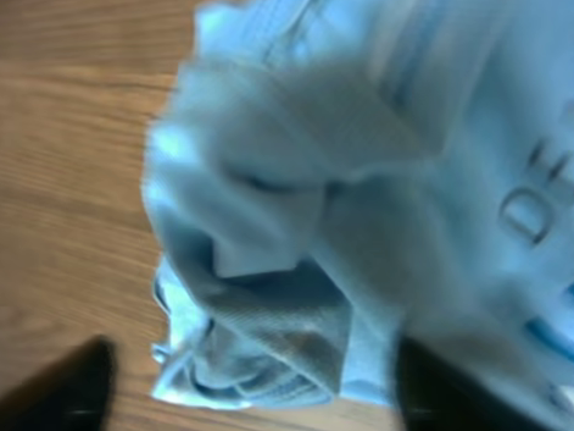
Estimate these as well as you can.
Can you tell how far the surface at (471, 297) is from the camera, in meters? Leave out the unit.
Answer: 0.149
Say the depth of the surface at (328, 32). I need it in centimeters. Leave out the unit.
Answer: 14.2
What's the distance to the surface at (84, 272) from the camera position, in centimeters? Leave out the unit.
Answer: 23.3
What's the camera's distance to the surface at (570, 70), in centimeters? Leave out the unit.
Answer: 13.2
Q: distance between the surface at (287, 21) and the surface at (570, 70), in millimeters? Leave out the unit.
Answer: 96
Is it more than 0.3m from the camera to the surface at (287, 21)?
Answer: No
